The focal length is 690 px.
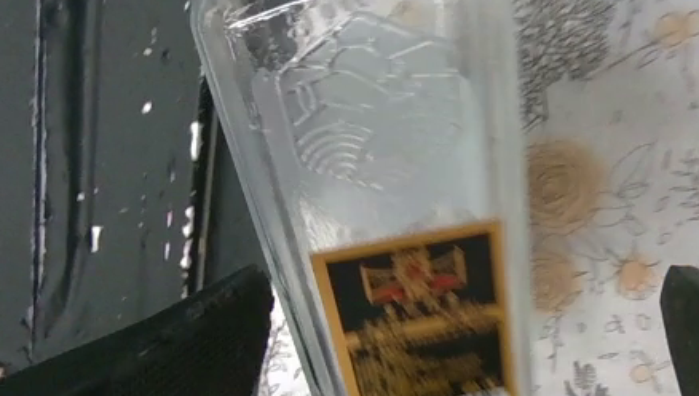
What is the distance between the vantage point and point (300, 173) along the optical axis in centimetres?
15.5

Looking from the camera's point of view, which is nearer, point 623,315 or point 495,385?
point 495,385

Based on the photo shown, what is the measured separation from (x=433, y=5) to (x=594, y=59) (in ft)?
0.474

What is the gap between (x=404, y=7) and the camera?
137mm

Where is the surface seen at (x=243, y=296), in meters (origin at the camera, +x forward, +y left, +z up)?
(0.135, 0.019, -0.018)

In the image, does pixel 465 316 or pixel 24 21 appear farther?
pixel 24 21

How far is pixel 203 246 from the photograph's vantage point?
30.1 cm

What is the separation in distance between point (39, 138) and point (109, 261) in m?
0.055

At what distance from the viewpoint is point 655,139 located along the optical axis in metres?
0.265

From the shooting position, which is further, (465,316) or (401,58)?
(465,316)

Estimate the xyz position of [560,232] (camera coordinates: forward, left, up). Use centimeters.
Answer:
(28.0, -8.9, -1.4)

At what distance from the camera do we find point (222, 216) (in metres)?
0.298

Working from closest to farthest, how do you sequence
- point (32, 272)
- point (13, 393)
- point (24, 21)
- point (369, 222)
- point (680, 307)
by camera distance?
point (13, 393) < point (680, 307) < point (369, 222) < point (24, 21) < point (32, 272)

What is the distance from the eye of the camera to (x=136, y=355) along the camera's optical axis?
99 millimetres

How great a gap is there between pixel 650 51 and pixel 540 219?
0.265 feet

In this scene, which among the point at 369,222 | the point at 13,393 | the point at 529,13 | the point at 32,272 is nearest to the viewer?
the point at 13,393

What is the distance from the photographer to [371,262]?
162mm

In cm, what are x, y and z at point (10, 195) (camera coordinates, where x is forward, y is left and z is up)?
(29.9, 13.2, 0.1)

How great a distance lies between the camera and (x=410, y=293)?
6.48 inches

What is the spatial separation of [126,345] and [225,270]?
7.94 inches

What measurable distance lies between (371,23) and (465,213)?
0.159 feet

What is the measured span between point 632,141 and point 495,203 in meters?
0.137

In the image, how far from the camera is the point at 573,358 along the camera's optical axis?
296 mm
